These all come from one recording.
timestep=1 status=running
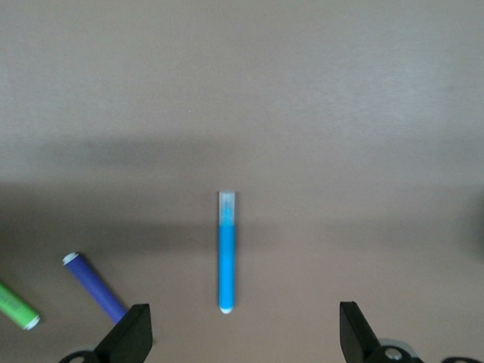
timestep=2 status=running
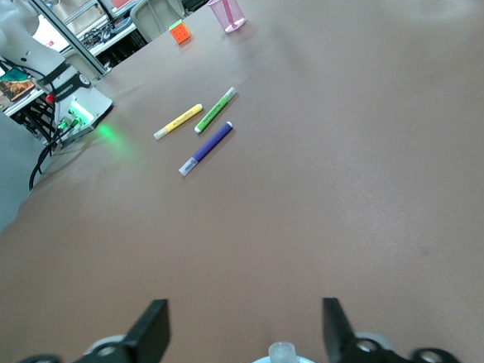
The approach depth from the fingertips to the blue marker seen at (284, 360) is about 16 mm.
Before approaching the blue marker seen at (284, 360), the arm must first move 21 mm right and 41 mm down.
